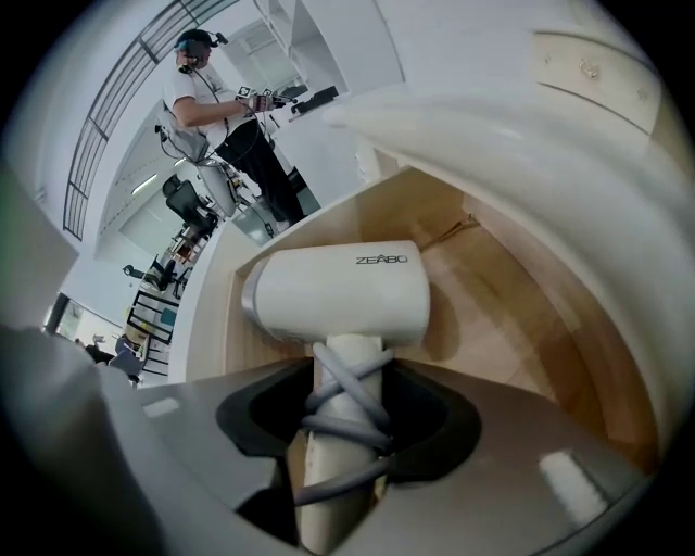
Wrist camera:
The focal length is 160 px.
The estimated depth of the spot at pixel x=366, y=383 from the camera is 2.8 in.
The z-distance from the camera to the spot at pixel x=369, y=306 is 3.0 in.
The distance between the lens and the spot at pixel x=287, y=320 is 3.3 in.
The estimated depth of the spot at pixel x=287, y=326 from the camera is 3.4 in.
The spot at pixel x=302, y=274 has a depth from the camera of 3.2 in.
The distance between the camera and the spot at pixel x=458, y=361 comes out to 4.0 in.
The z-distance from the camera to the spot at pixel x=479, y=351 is 3.9 in.
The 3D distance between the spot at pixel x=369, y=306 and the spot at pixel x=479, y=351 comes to 4.0 in.
